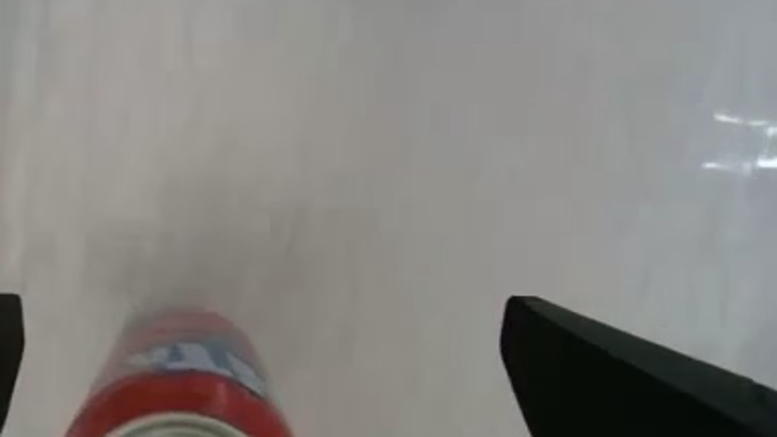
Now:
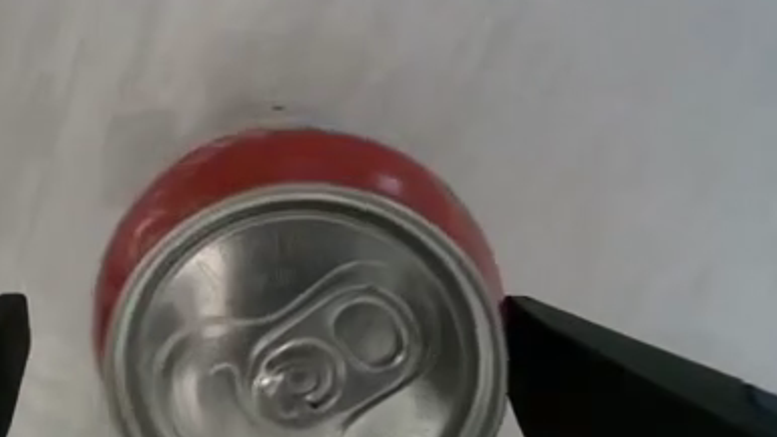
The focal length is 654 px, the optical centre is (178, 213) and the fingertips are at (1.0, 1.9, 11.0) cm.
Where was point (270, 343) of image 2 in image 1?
out of view
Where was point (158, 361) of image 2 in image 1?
out of view
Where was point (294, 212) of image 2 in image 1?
[163, 428]
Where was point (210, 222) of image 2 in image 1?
out of view
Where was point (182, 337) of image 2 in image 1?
out of view
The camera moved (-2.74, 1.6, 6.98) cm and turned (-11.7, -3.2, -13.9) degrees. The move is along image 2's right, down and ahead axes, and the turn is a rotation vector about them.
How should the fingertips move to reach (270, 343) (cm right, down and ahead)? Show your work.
In image 1: out of view, so can't triangulate
Depth by eye: about 10.0 cm
Right of the camera = (x - centre x) * depth / focal length = (270 - 178) * 10.0 / 654 = 1.4 cm
Down from the camera = (y - centre y) * depth / focal length = (343 - 213) * 10.0 / 654 = 2.0 cm
From the fingertips = (right, down, depth) - fingertips = (1.4, 2.0, 10.0) - (1.0, 1.9, 11.0) = (0.4, 0.1, -1.0) cm
Between the fingers? yes
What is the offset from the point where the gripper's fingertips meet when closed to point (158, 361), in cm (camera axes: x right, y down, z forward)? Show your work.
In image 1: out of view, so can't triangulate
Depth by eye: about 10.2 cm
Right of the camera = (x - centre x) * depth / focal length = (158 - 178) * 10.2 / 654 = -0.3 cm
Down from the camera = (y - centre y) * depth / focal length = (361 - 213) * 10.2 / 654 = 2.3 cm
From the fingertips = (right, down, depth) - fingertips = (-0.3, 2.3, 10.2) - (1.0, 1.9, 11.0) = (-1.3, 0.4, -0.8) cm
Between the fingers? yes
